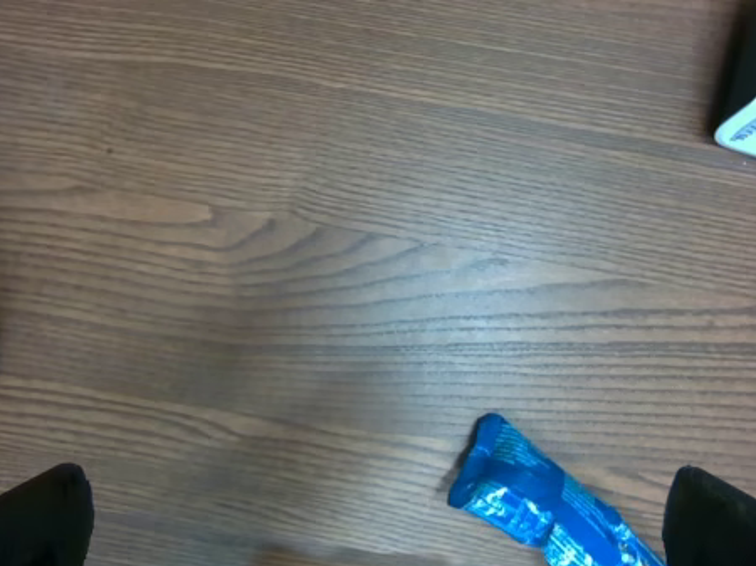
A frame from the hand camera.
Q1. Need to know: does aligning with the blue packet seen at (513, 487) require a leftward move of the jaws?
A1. Nope

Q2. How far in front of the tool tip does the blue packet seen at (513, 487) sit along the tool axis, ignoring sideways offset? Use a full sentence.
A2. The along-axis distance from the fingertips to the blue packet seen at (513, 487) works out to 16.3 cm.

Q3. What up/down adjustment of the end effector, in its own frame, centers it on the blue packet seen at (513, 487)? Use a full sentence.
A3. The gripper's vertical error to the blue packet seen at (513, 487), expressed in its own frame, is 15.9 cm down.

